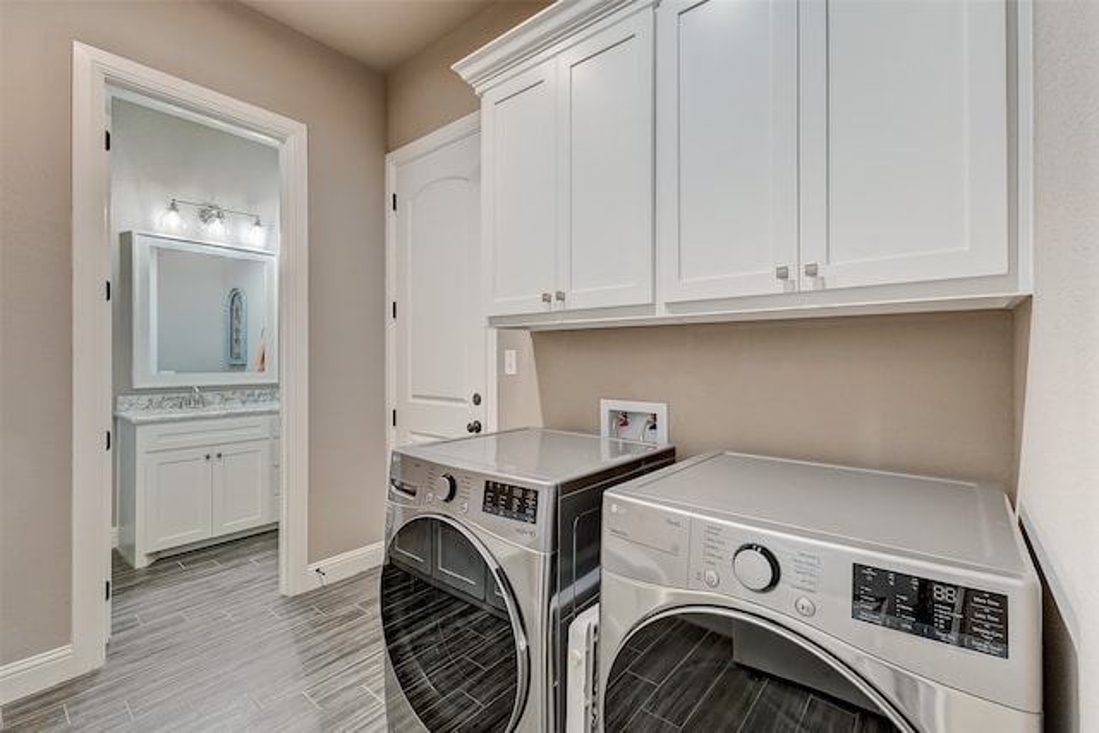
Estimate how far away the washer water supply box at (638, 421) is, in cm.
180.6
